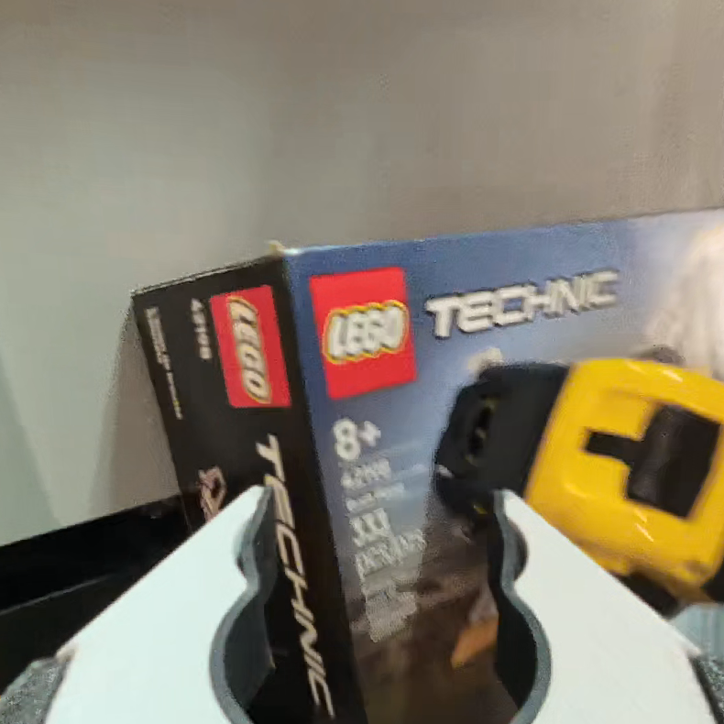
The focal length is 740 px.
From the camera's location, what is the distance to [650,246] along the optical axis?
0.915 feet

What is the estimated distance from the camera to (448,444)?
8.29 inches

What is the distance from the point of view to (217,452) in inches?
8.90

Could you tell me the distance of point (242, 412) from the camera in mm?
210

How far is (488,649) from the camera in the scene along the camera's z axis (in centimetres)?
22.5

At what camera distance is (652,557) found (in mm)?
164

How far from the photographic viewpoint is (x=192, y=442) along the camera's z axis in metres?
0.24
